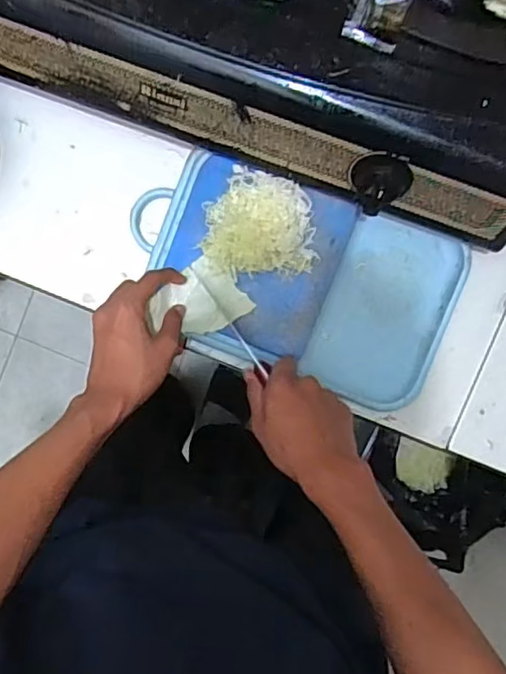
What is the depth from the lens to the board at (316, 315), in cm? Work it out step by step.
Edge pixels: (160, 227), (443, 335)
Physical size across the line of sight: about 30.5 cm
Size in pixels = sqrt((443 - 160)^2 + (335 - 227)^2) = 303 px
Focal length: about 600 px
Depth = focal length * physical size / size in pixels = 600 * 30.5 / 303 = 60.4 cm
